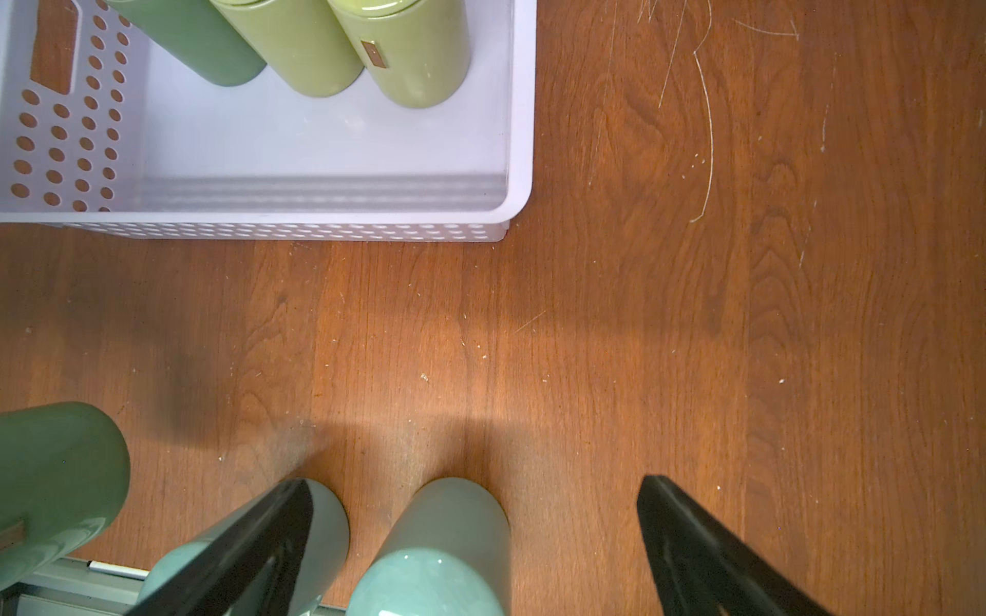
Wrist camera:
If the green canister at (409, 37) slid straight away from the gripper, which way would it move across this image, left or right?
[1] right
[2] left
[2] left
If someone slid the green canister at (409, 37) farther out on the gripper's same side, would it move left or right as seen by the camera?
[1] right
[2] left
[2] left
